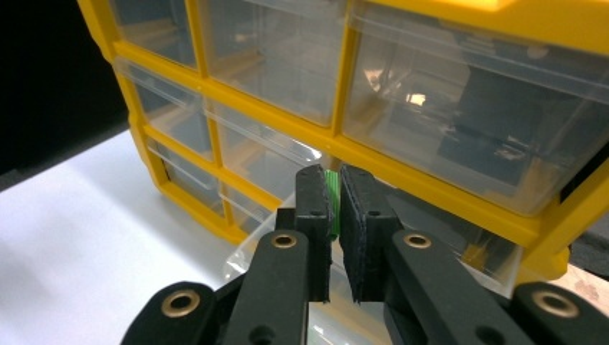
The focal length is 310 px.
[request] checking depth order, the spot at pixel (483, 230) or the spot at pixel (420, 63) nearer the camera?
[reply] The spot at pixel (420, 63).
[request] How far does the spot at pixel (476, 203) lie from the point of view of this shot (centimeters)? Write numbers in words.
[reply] Sixteen centimetres.
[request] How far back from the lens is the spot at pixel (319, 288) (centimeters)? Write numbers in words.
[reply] Eight centimetres.
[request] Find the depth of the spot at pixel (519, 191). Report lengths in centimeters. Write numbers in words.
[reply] Fifteen centimetres.
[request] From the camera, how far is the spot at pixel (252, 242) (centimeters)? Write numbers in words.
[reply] Seventeen centimetres.
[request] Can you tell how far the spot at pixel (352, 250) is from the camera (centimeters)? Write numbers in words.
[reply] Eight centimetres.
